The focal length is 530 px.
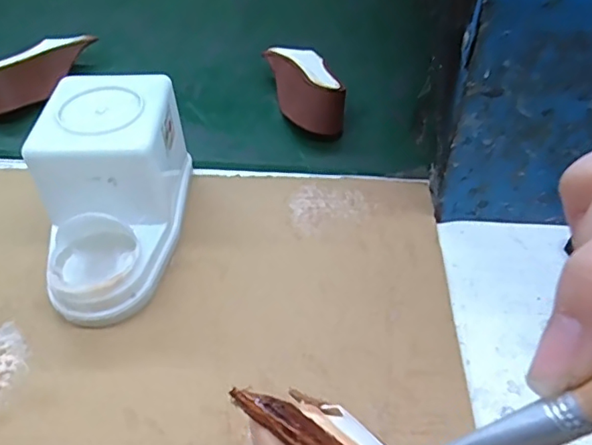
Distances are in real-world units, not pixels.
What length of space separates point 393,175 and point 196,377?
0.274 meters

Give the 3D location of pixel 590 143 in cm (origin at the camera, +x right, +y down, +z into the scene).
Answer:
(22.0, -5.9, 39.4)

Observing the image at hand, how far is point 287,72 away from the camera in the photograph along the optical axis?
2.044ft

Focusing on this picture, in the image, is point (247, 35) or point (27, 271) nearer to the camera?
point (27, 271)

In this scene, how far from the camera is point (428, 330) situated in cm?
39.5

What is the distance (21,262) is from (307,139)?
30.9 centimetres

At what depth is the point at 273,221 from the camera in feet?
1.539

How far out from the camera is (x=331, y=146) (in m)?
0.578

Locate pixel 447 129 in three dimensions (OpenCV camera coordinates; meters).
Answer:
(0.118, -0.073, 0.410)

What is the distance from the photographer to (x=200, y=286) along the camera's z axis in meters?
0.422

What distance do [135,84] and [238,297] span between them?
0.199 meters

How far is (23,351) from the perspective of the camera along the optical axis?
1.246 feet

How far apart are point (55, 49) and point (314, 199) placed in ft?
1.314

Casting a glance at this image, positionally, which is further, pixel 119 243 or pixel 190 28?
pixel 190 28

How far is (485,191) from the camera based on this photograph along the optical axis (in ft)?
1.474

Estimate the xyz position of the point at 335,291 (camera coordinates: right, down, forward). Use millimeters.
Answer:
(31, 55, 417)

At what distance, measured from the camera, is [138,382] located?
0.364m

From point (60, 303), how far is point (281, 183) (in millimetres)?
220

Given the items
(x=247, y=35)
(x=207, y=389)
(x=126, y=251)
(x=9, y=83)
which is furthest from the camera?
(x=247, y=35)

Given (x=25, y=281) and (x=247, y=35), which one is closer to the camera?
(x=25, y=281)

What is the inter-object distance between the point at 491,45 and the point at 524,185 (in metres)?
0.136

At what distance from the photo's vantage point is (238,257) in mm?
442

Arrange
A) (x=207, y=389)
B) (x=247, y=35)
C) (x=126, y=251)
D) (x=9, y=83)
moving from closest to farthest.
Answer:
(x=207, y=389)
(x=126, y=251)
(x=9, y=83)
(x=247, y=35)
